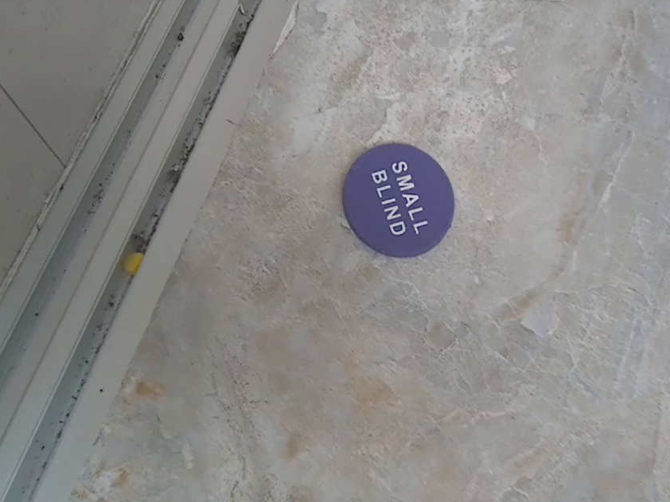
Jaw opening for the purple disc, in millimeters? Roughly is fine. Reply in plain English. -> The estimated width of the purple disc is 46 mm.
